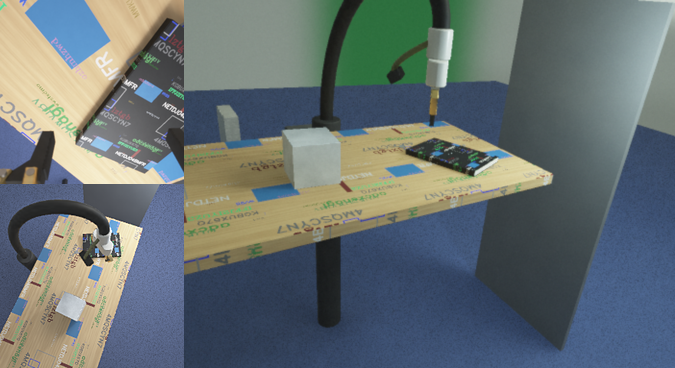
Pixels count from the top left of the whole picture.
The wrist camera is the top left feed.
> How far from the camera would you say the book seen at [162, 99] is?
23.7 cm
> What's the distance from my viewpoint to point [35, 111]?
25.9 cm
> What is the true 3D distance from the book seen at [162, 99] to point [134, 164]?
13.8 cm
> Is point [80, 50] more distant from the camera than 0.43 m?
no
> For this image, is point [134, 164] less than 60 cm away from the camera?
yes
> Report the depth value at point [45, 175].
9.4 cm
